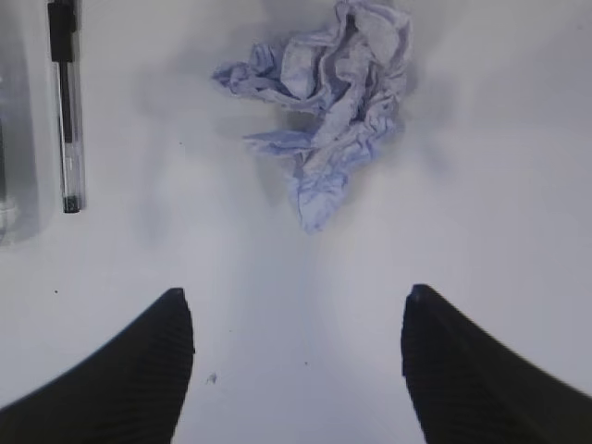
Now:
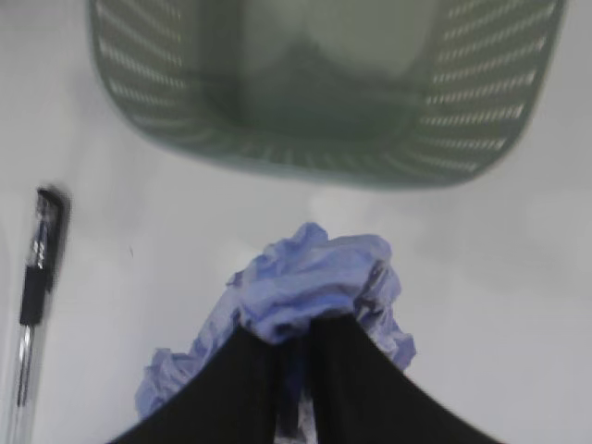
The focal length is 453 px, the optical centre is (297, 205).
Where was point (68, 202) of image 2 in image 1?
out of view
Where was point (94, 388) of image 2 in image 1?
[130, 122]
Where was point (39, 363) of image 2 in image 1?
[78, 105]
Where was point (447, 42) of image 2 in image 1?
out of view
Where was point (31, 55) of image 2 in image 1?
out of view
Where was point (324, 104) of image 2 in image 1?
out of view
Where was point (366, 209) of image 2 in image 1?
out of view
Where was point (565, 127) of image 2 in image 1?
out of view
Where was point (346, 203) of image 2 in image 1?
out of view
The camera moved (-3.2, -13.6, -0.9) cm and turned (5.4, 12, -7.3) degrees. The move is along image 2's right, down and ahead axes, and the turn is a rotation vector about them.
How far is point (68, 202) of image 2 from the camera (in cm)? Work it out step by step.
Match in image 1: out of view, so can't triangulate
Estimated depth ≈ 23.6 cm
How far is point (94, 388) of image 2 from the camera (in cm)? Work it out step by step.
Match in image 1: (130, 122)
Lens distortion: small
With the camera's turn undone = (130, 122) rotated by (-5.4, -12, 7.3) degrees = (26, 131)
Shift in y = 131 − 388 = -257 px
Pixels from centre = 131 − 205 = -74 px
Depth = (focal length × move down − pixels from centre × move ahead) ÷ shift = (453 × (-13.6) − (-74) × (-0.9)) ÷ (-257) = (-6160.8 − 66.6) ÷ (-257) = -6227.4 ÷ (-257) = 24.2 cm
